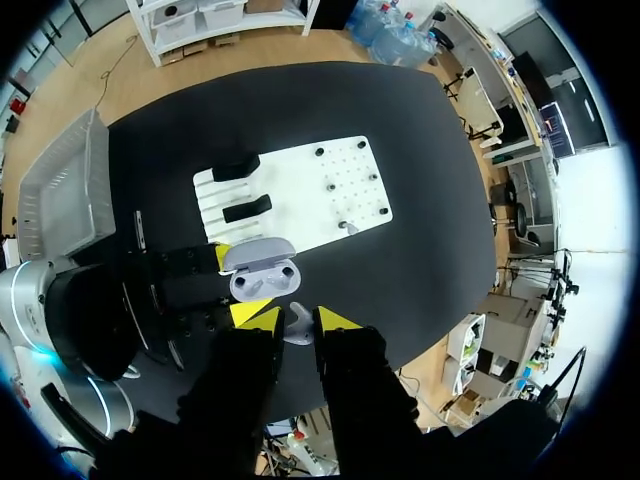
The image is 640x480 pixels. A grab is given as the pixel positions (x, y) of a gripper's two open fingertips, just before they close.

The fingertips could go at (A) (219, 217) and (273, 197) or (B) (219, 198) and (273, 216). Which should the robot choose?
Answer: A

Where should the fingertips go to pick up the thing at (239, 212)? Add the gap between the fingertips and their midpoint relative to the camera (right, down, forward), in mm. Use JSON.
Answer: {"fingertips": [[218, 217], [276, 205]], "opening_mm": 84, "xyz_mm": [-83, -31, 286]}

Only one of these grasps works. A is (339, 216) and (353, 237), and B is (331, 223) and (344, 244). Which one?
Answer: A

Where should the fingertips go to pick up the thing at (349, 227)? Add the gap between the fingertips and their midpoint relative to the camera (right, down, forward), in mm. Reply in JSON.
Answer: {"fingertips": [[335, 233], [354, 221]], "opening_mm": 37, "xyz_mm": [58, -9, 319]}

